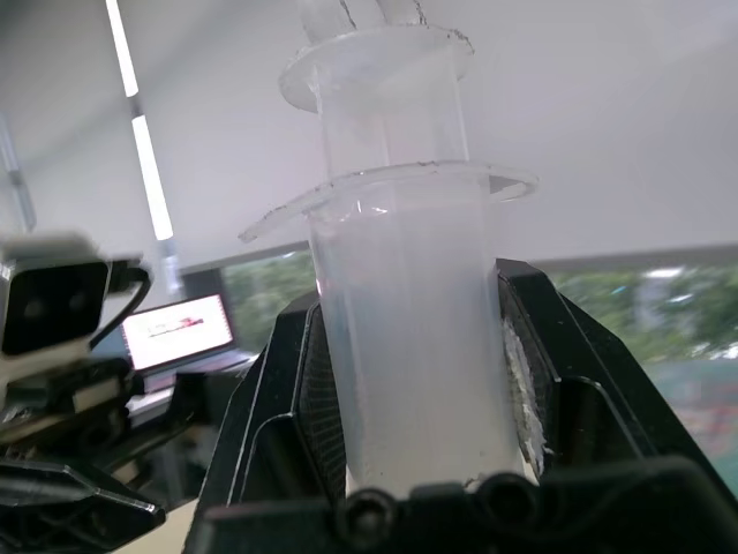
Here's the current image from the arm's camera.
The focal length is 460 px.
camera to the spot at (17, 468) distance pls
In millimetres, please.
Approx. 136 mm.

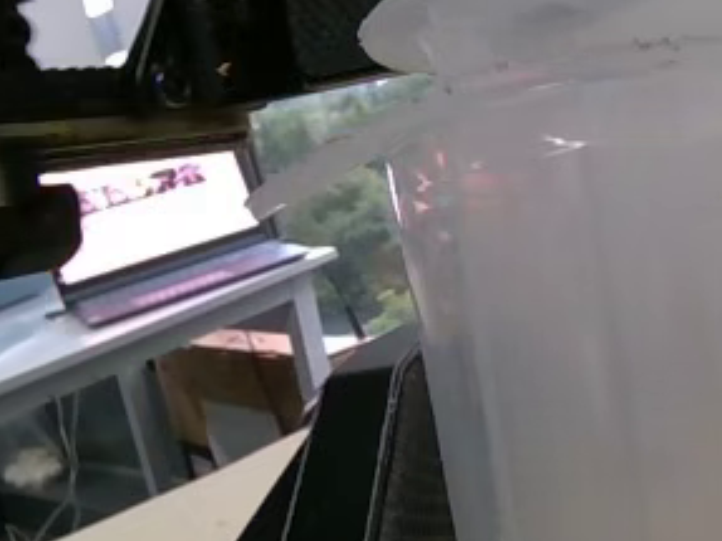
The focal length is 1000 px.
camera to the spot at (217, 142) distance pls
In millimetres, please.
Approx. 131 mm.

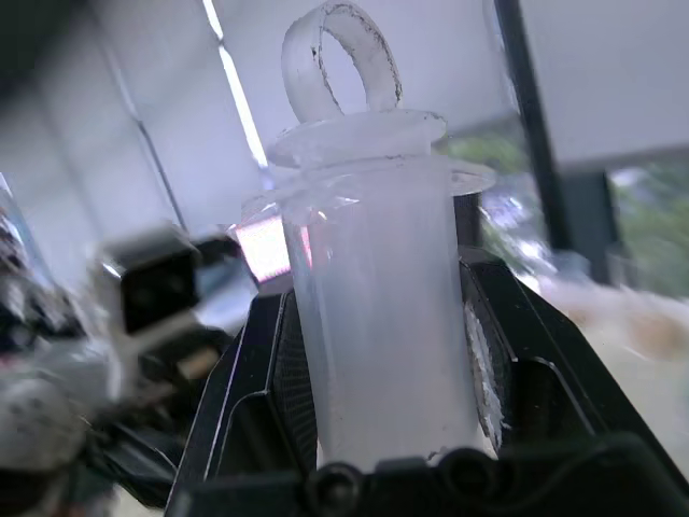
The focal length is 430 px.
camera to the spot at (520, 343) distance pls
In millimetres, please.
Approx. 64 mm.

